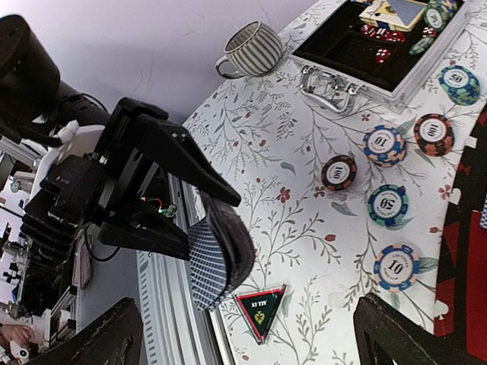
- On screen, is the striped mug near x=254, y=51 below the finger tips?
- No.
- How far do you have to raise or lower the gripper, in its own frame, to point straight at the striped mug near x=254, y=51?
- 11.5 centimetres up.
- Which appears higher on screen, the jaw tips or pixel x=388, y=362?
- The jaw tips.
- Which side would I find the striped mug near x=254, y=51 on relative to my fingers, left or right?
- Right.
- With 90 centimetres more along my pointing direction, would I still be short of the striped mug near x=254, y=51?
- No.
